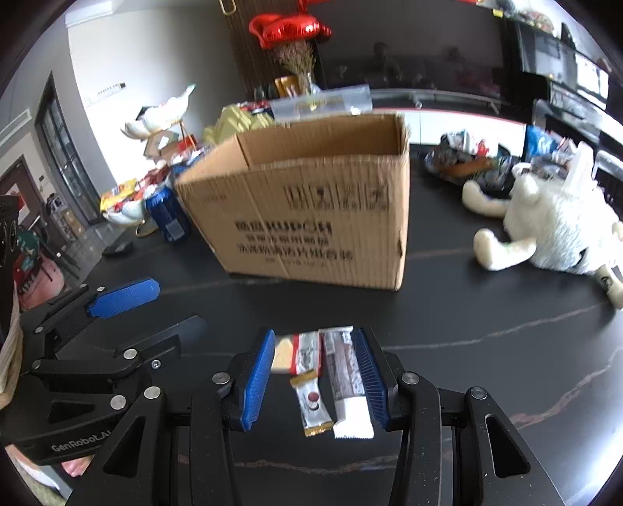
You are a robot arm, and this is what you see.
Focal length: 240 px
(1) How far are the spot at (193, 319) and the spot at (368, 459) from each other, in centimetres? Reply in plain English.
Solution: The 3D distance between the spot at (193, 319) and the spot at (368, 459) comes to 16.8 centimetres.
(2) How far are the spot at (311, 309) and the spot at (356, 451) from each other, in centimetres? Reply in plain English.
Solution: The 3D distance between the spot at (311, 309) and the spot at (356, 451) comes to 15.4 centimetres.
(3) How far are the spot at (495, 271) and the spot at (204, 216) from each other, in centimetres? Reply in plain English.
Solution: The 3D distance between the spot at (495, 271) and the spot at (204, 216) comes to 35.0 centimetres.
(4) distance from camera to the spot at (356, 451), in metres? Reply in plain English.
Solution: The camera is separated from the spot at (356, 451) by 0.150 metres.
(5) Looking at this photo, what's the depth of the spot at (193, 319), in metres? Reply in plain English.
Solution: The camera is separated from the spot at (193, 319) by 0.112 metres.
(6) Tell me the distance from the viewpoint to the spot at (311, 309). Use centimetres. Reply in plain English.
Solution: The spot at (311, 309) sits 25.8 centimetres from the camera.
